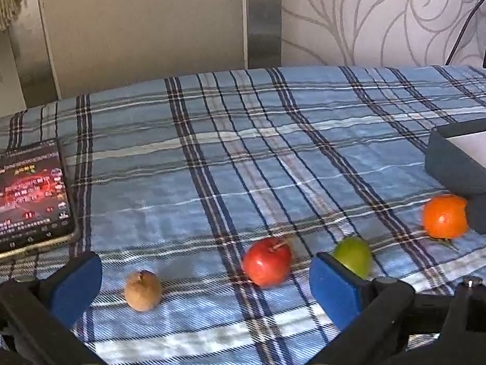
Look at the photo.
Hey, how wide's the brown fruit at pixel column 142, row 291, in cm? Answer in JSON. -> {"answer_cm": 2.2}
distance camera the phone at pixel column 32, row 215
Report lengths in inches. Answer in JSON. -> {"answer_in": 11.5}
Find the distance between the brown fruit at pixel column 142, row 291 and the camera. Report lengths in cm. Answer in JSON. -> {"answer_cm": 21.7}
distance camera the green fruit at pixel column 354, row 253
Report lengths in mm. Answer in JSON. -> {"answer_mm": 226}
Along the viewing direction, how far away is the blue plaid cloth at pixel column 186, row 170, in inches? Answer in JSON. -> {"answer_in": 13.7}
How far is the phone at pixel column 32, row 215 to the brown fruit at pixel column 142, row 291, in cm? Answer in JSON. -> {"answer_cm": 13.3}
